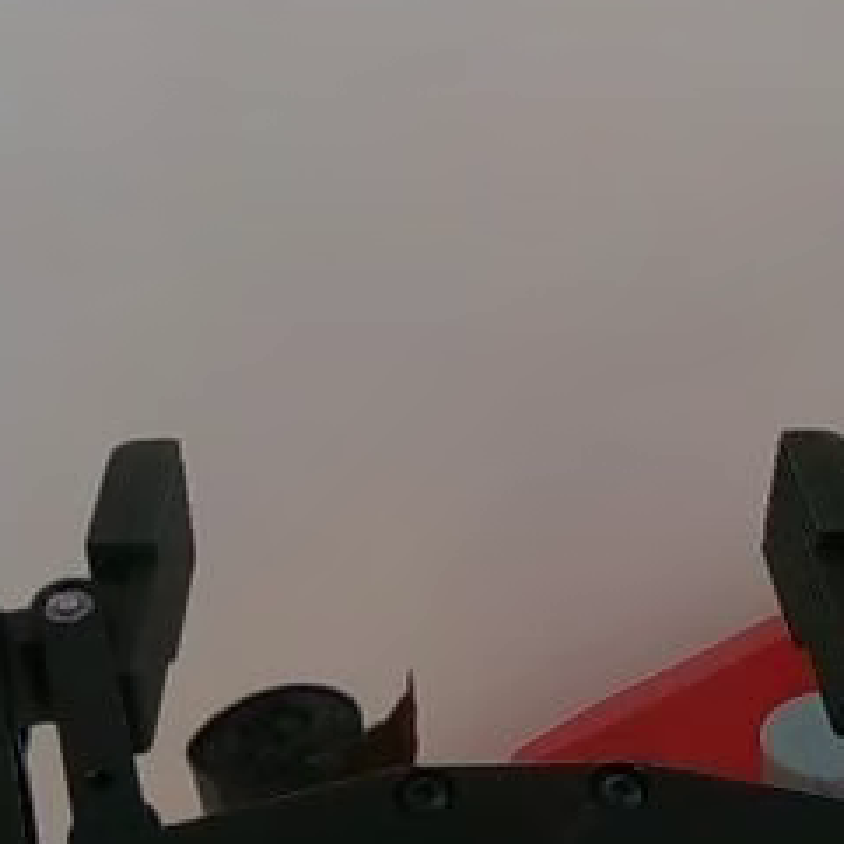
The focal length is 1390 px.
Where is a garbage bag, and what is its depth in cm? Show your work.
Pixel: (281, 740)
Opposite edges: (189, 765), (416, 705)
Size in pixels = √((416 − 189)² + (765 − 705)²) = 235 px
Actual size ≈ 6.1 cm
Depth = focal length × actual size ÷ size in pixels = 1390 × 6.1 ÷ 235 = 36.1 cm
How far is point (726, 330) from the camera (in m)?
0.609
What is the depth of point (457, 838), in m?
0.110
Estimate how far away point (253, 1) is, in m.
0.483
